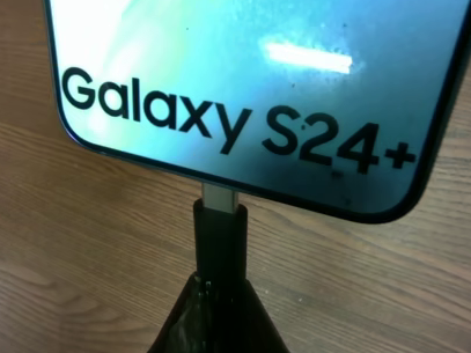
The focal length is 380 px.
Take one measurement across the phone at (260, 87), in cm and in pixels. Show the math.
Actual size ≈ 7.2 cm
Edges: (54, 87), (458, 87)
Size in pixels = 458 − 54 = 404 px
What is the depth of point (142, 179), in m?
0.435
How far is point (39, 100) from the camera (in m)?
0.497
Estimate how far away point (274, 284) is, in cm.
37.6
